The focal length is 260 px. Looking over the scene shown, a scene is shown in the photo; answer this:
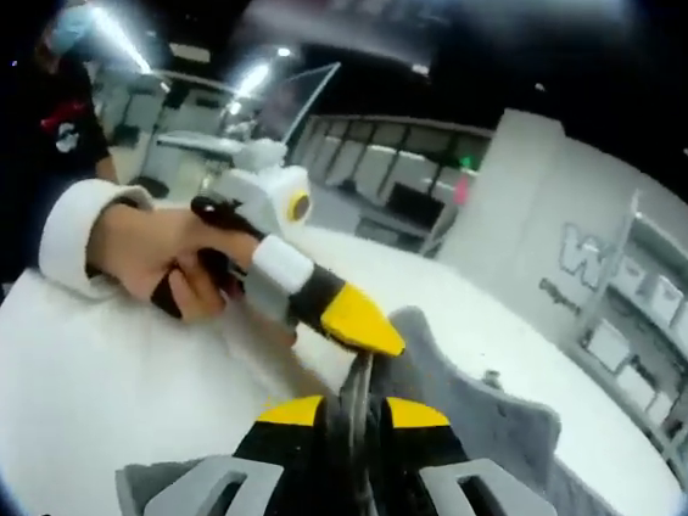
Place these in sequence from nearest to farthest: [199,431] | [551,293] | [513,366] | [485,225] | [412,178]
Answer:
[199,431]
[513,366]
[551,293]
[485,225]
[412,178]

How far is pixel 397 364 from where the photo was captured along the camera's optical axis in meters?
0.147

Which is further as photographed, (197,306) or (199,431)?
(197,306)

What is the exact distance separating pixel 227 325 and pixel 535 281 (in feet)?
8.802

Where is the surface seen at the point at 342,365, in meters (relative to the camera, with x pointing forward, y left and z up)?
(0.219, 0.001, -0.097)

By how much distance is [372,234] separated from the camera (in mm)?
2364

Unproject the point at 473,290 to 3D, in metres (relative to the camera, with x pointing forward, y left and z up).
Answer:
(0.816, -0.449, -0.105)

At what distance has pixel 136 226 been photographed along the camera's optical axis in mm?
139

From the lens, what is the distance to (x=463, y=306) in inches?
22.51

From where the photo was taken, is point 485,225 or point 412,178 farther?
point 412,178

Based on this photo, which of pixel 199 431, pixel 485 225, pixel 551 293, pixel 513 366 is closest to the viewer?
pixel 199 431

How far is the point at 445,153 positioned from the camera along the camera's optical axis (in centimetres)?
358.7

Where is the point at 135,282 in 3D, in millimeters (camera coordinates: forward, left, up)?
(145, 154, -14)

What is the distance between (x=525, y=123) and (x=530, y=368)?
2.843 metres

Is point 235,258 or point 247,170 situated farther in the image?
point 247,170

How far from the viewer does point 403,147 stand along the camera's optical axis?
4.226 meters

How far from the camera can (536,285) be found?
2.006 m

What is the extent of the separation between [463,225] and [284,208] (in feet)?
8.837

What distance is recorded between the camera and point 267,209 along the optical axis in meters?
0.177

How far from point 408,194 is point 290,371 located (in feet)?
12.189

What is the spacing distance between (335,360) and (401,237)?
246.8cm

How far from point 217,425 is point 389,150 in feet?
16.202

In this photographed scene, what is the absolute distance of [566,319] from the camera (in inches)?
66.88
